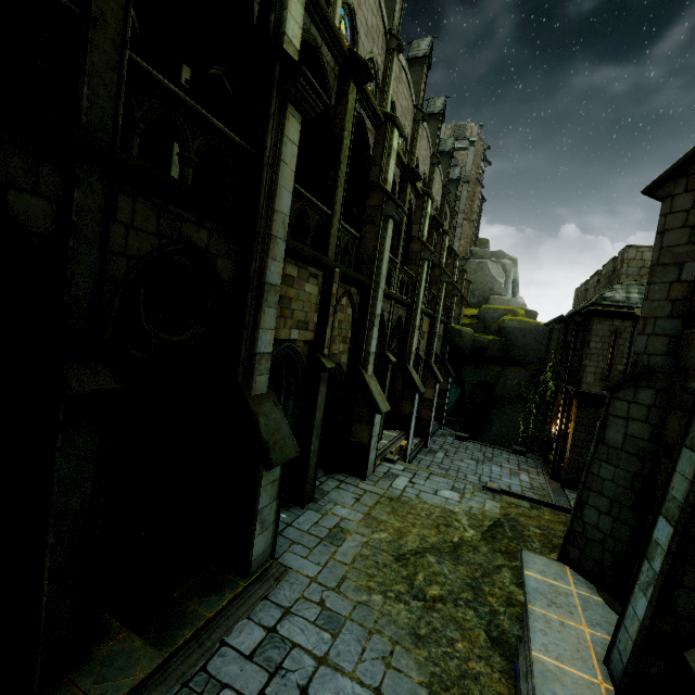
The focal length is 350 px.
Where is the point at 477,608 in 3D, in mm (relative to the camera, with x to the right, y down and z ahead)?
(2497, 5026, 6688)

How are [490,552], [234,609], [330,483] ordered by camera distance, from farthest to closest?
[330,483] → [490,552] → [234,609]

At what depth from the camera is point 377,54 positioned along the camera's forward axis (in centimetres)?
1717

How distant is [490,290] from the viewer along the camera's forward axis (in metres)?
39.8

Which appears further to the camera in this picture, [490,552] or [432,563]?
[490,552]

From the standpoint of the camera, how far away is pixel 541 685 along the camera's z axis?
5027 mm

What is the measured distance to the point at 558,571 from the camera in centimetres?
777

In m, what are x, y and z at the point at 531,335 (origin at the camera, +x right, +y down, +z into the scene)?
(16.17, -1.10, 30.53)

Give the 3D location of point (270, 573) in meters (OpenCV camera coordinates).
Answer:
(-1.48, 4.38, 6.72)

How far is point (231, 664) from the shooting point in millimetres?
5016

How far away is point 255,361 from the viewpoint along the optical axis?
6527mm

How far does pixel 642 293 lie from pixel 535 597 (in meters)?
17.3

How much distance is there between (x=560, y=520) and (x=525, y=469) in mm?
12287

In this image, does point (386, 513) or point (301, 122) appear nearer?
point (301, 122)

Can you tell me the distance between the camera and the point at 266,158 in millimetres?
6238

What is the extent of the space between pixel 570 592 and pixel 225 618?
676 centimetres

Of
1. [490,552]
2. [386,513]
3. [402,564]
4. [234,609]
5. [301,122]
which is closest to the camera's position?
[234,609]

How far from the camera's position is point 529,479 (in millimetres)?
19797

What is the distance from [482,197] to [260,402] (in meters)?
48.8

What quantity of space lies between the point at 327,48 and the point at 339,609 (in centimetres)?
1227

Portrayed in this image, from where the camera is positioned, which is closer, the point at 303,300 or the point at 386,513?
the point at 303,300

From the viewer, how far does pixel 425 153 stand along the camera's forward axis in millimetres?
27250

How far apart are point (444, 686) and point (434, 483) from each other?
292 inches
